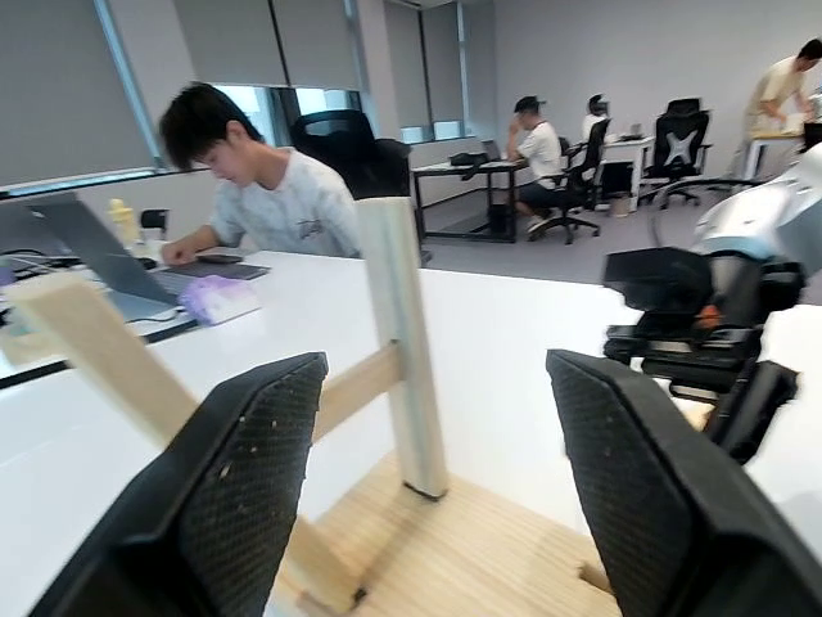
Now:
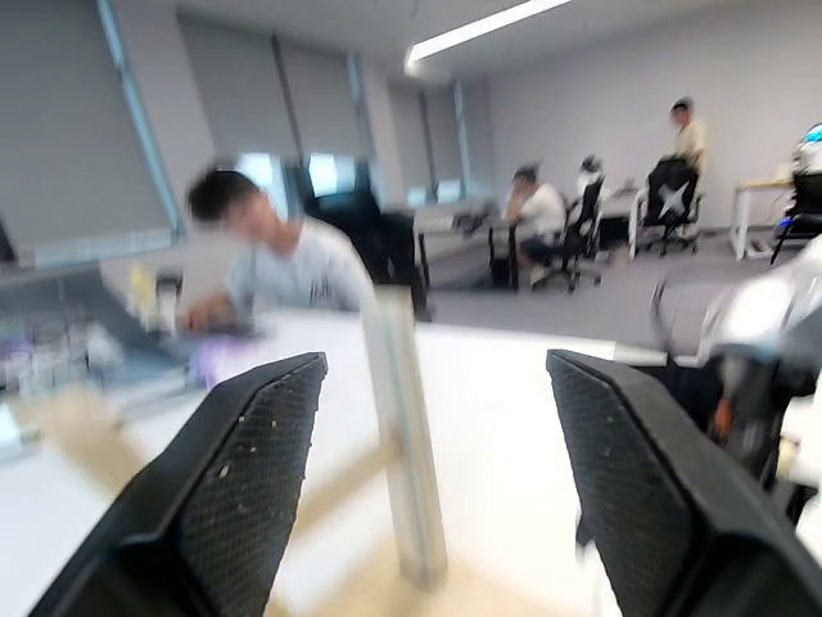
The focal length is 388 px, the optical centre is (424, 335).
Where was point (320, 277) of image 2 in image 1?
[310, 211]
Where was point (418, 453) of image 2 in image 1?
[425, 373]
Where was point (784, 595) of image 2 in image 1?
on the gripper
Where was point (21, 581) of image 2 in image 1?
[18, 502]
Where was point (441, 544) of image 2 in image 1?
[444, 464]
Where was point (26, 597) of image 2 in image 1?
[24, 517]
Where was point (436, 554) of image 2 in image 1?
[438, 473]
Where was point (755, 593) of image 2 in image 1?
on the gripper
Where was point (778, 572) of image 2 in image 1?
on the gripper
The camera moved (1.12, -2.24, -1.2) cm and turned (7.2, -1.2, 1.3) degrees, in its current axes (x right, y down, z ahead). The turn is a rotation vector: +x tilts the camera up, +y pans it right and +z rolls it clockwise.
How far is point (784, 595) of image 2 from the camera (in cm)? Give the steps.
Same point in image 1: it moves with the camera, so can't triangulate
Estimated depth: about 4.5 cm
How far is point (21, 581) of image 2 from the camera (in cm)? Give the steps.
Same point in image 1: (18, 502)
Lens distortion: too large to triangulate
Estimated depth: about 35.3 cm
